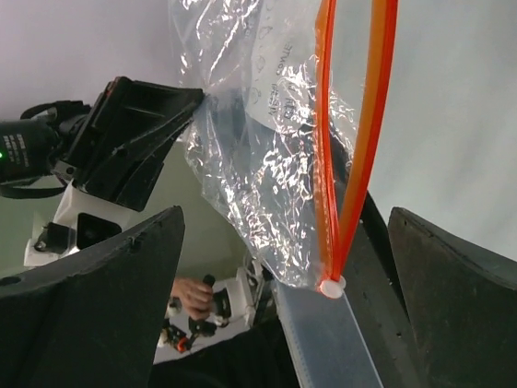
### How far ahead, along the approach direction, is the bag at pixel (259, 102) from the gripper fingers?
0.093 m

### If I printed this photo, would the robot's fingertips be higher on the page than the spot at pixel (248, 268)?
Yes

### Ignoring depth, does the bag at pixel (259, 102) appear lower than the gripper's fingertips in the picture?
No

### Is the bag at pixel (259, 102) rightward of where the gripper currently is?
No

